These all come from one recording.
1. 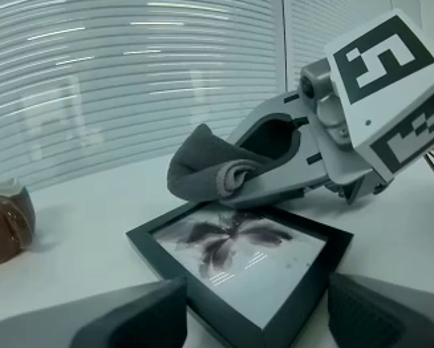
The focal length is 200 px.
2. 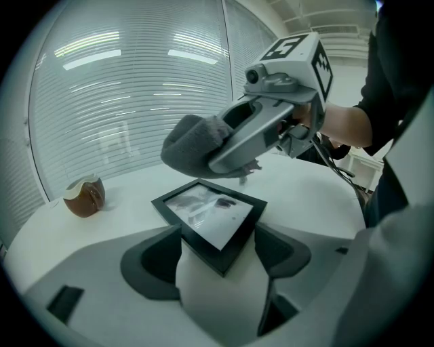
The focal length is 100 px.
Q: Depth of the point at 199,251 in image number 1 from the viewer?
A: Maybe 14.3 cm.
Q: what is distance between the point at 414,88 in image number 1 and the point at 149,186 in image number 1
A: Roughly 31.9 cm.
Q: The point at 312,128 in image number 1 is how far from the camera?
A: Looks like 13.8 cm.
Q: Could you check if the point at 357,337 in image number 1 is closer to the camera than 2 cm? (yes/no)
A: no
